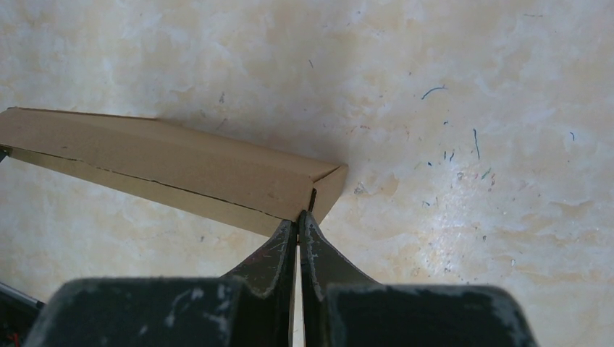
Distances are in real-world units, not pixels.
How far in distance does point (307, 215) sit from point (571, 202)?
9.09 inches

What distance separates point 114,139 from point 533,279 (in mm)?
323

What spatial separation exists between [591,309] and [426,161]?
0.174 m

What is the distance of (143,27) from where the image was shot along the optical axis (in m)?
0.306

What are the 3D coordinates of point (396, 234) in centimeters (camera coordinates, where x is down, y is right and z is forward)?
(5.2, 7.9, 27.6)

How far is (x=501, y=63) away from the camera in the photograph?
0.238 m

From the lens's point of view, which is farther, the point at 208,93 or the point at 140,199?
the point at 140,199

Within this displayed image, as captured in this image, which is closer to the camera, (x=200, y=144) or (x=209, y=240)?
(x=200, y=144)

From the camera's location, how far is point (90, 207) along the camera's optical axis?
356mm

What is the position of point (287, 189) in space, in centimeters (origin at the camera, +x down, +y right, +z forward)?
(0.6, -1.0, 15.1)

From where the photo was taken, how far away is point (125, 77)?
31.9 centimetres

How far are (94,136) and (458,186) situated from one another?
26.1 centimetres

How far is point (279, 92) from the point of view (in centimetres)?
28.3

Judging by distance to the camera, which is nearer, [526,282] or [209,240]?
[526,282]

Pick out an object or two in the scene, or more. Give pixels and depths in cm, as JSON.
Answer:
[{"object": "box", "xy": [166, 170], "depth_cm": 16.0}]

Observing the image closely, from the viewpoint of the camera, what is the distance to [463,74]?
0.245 m

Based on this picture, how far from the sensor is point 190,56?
0.298 meters

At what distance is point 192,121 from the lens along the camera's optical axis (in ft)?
1.012
